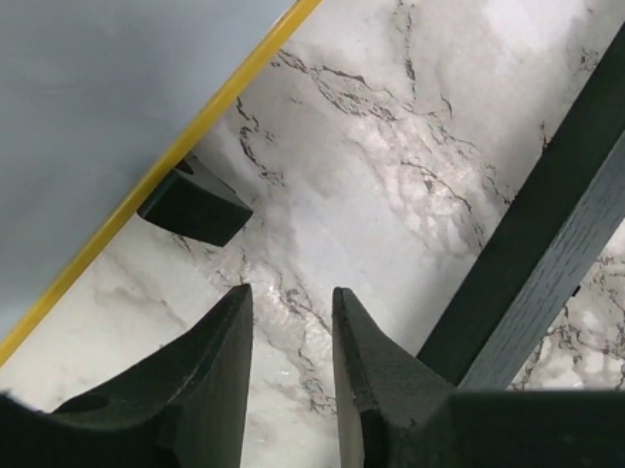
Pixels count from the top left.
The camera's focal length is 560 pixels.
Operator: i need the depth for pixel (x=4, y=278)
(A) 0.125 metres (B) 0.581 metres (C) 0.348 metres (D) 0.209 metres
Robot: A
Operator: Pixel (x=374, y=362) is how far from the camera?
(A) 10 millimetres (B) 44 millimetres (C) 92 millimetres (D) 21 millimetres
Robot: C
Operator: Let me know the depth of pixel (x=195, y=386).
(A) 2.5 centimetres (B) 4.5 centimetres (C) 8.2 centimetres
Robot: C
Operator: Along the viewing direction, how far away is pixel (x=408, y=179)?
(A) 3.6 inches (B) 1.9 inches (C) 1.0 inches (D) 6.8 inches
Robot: D
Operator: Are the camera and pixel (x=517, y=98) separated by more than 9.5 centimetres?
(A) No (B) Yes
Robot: B
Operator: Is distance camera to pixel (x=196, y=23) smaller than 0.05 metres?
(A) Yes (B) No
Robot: B
